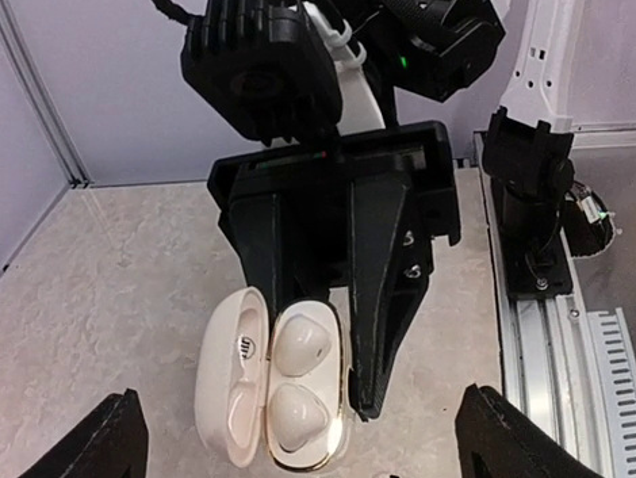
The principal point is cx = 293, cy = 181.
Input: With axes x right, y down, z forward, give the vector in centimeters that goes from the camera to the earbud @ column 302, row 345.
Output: (0.2, 4.6, 12.9)
